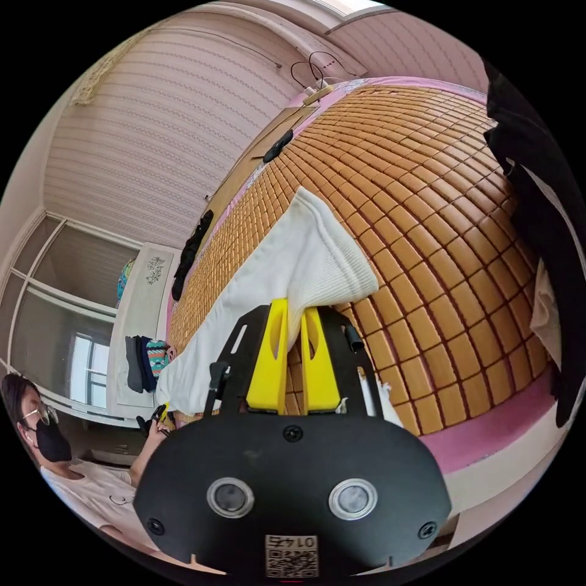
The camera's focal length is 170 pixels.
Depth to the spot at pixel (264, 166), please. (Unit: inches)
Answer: 22.1
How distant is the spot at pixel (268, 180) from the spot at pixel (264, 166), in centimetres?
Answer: 19.8
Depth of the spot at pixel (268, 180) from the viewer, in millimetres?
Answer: 459
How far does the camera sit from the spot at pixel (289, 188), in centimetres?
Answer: 35.3
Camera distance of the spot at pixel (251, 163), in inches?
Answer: 28.5
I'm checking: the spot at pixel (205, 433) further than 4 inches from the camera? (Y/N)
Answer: N.
